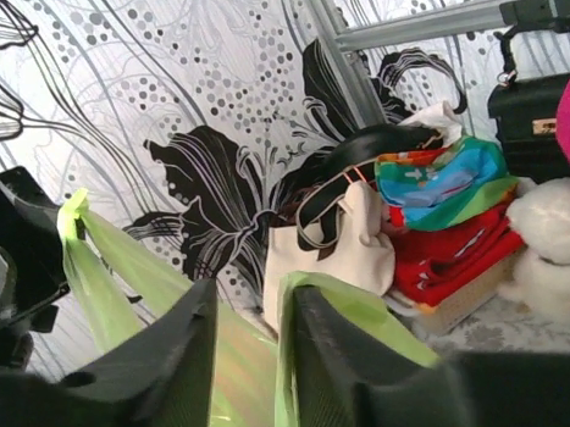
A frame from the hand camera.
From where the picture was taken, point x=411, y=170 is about 0.819 metres away.
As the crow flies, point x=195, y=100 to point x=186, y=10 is 0.147 metres.
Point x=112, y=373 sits 0.072 metres from the camera.
